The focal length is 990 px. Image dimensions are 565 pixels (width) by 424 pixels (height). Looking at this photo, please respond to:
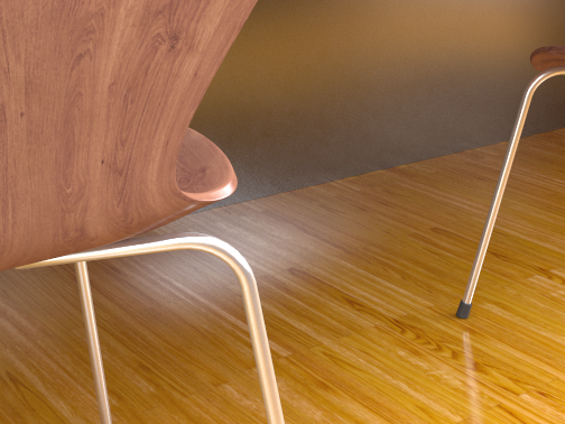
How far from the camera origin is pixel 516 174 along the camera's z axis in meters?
2.06

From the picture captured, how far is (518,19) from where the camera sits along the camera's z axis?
2.20 metres

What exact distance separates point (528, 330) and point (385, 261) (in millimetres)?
287

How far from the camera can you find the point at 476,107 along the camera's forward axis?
2200 millimetres

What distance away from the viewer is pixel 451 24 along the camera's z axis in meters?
2.08

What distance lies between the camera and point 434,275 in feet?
5.13

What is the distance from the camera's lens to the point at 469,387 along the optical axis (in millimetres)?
1244

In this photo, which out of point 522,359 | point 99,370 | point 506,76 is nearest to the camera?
point 99,370

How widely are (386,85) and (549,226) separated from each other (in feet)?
1.45

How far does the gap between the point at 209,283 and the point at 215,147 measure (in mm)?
751

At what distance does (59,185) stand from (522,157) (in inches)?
67.5

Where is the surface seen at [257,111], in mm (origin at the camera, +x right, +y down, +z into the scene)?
(-47, -185, 1824)

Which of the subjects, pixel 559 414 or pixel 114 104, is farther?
pixel 559 414

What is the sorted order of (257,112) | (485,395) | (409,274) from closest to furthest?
(485,395), (409,274), (257,112)

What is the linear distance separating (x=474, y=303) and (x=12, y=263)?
0.97 meters

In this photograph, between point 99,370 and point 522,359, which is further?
point 522,359

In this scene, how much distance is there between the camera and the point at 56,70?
1.82ft

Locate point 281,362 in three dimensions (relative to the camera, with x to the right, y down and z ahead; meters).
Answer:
(0.00, 0.19, 1.29)

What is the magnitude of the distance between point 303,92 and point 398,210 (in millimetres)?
284

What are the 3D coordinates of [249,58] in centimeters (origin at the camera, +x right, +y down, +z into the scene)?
(-6, -28, 178)

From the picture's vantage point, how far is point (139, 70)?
595 millimetres

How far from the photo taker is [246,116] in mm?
1810

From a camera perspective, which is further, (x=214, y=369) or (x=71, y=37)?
(x=214, y=369)
